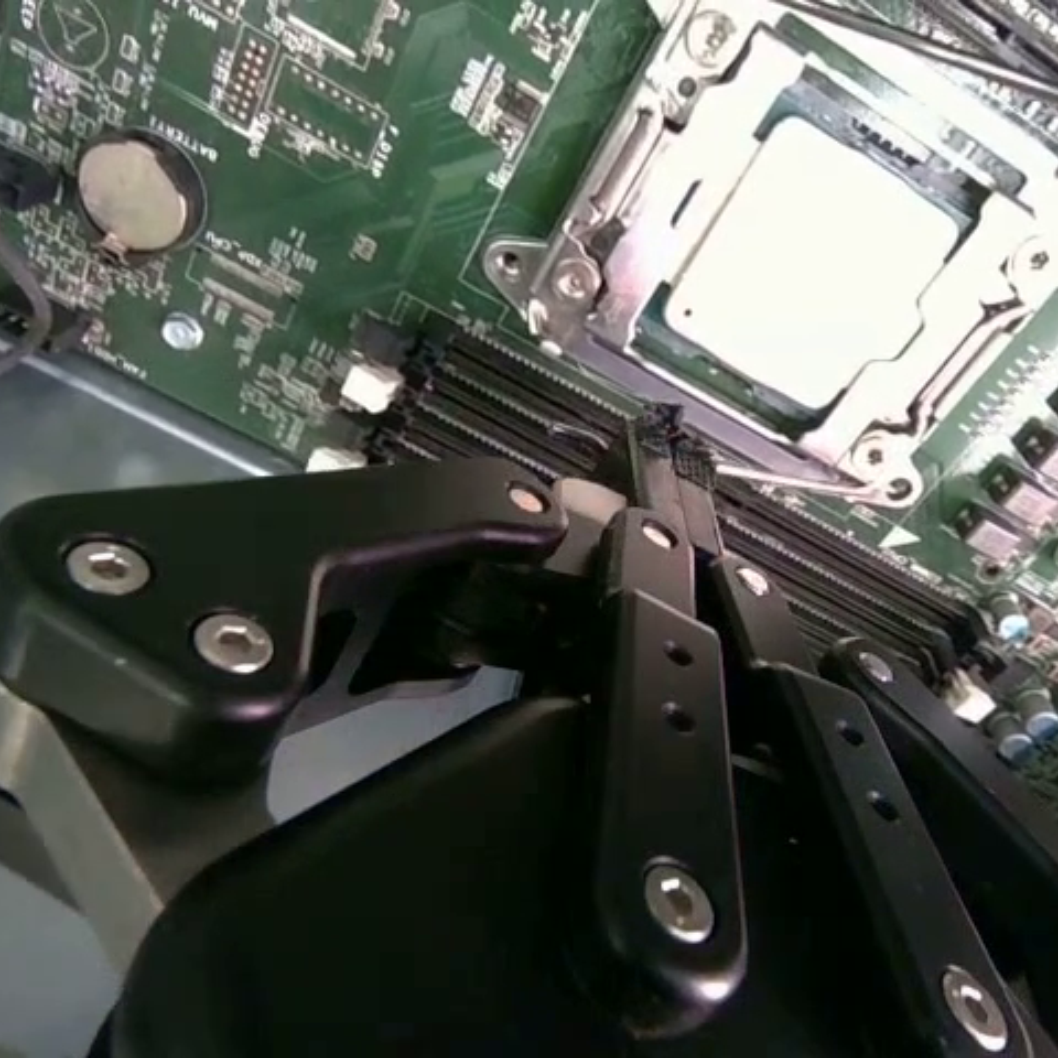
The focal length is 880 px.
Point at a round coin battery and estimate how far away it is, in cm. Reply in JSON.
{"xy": [133, 190], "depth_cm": 15.9}
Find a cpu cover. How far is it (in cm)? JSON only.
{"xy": [594, 221], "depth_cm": 15.6}
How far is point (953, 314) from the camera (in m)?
0.160
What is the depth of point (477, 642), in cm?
10.8
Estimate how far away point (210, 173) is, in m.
0.162
